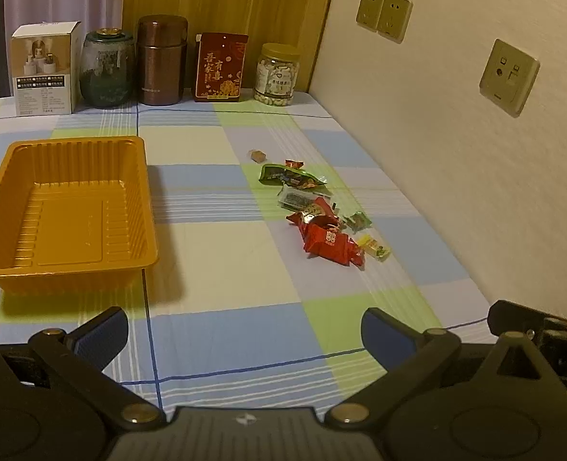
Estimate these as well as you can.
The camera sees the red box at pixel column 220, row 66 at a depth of 72.9 cm.
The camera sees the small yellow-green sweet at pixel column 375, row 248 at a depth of 50.2 cm.
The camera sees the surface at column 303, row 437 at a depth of 5.5 cm.
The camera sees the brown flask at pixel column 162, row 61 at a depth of 66.8 cm.
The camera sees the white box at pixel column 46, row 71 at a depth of 54.6 cm.
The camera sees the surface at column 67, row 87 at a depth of 58.8 cm.
